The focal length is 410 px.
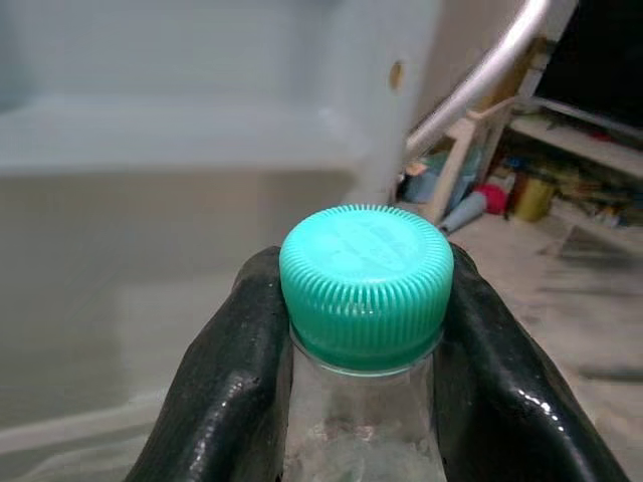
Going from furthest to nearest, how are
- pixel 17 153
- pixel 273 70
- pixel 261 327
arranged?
pixel 273 70 > pixel 17 153 > pixel 261 327

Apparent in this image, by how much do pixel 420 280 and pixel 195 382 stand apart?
0.037 meters

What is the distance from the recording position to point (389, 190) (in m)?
0.270

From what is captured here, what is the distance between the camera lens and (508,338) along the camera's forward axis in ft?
0.201

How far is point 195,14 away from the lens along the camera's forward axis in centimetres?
23.8

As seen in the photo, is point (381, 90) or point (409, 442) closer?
point (409, 442)

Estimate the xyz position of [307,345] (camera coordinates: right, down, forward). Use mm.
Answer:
(-2, 19, 70)

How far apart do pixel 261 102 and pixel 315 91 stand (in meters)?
0.039

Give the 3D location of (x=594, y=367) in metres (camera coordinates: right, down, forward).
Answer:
(0.692, 0.330, 1.020)

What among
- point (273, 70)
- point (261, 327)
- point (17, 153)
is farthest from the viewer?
point (273, 70)

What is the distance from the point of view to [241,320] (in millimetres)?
64

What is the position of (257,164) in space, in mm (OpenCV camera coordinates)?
(-37, -43, 240)

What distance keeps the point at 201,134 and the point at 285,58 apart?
81 mm

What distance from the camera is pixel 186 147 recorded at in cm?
22.7

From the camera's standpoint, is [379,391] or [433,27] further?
[433,27]

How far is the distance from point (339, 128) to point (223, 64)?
0.084m

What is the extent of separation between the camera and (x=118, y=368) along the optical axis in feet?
1.307

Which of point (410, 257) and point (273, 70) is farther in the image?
point (273, 70)

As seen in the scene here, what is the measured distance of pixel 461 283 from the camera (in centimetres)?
7.2

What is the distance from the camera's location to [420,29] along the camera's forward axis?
8.60 inches

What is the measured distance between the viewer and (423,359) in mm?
71

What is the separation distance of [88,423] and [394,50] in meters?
0.385
